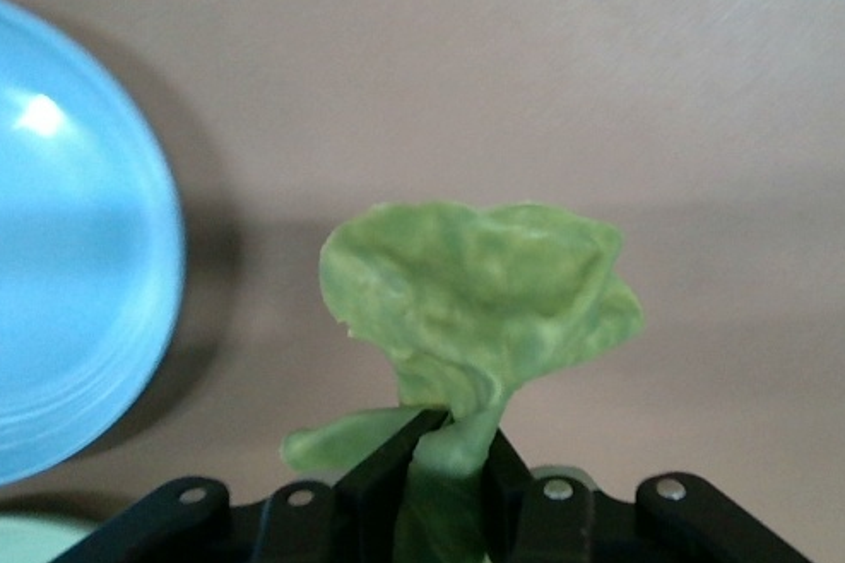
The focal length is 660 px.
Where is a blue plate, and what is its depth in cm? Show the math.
Location: (67, 250)
Opposite edges: (65, 36), (65, 457)
Apparent size = 457 - 36 = 421 px
True size ≈ 16.7 cm
Depth = focal length × true size / apparent size = 660 × 16.7 / 421 = 26.2 cm
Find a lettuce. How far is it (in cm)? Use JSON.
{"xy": [481, 302], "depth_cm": 12.9}
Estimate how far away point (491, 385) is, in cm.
12.6
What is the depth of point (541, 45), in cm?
28.0
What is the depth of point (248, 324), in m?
0.29
